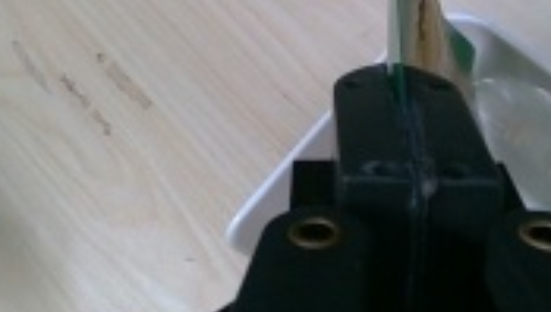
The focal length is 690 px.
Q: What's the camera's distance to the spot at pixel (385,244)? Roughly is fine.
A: The range from the camera to the spot at pixel (385,244) is 3 inches.
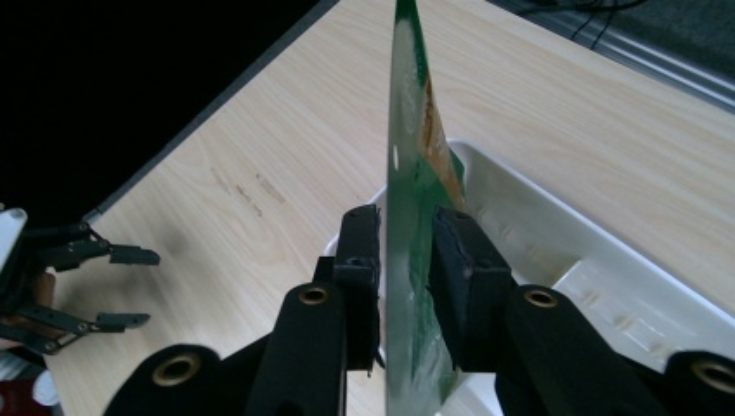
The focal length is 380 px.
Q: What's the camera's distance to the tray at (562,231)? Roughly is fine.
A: The range from the camera to the tray at (562,231) is 9 inches.
